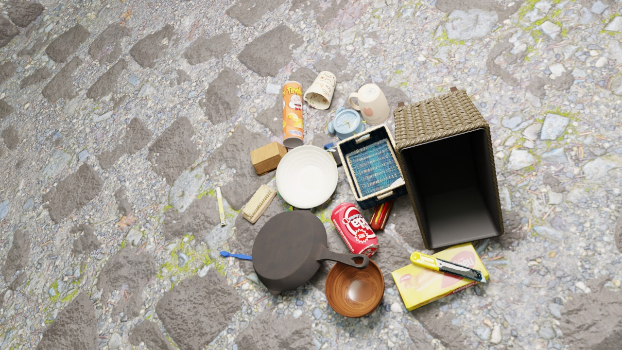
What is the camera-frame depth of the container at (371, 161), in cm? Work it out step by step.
Edges: (360, 132), (385, 201)
Actual size parallel to the image plane: about 19.2 cm
Size in pixels = sqrt((385 - 360)^2 + (201 - 132)^2) = 73 px
Focal length: about 450 px
Distance = focal length * actual size / size in pixels = 450 * 19.2 / 73 = 118.4 cm
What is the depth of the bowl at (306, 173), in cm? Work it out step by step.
Edges: (306, 145), (306, 209)
Actual size parallel to the image plane: about 18.0 cm
Size in pixels = 209 - 145 = 64 px
Distance = focal length * actual size / size in pixels = 450 * 18.0 / 64 = 126.6 cm
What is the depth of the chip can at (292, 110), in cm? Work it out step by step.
Edges: (292, 81), (293, 148)
Actual size parallel to the image plane: about 20.8 cm
Size in pixels = sqrt((293 - 292)^2 + (148 - 81)^2) = 67 px
Distance = focal length * actual size / size in pixels = 450 * 20.8 / 67 = 139.7 cm
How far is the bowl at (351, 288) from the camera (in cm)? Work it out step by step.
Edges: (324, 288), (384, 288)
Actual size parallel to the image plane: about 14.4 cm
Size in pixels = 384 - 324 = 60 px
Distance = focal length * actual size / size in pixels = 450 * 14.4 / 60 = 108.0 cm
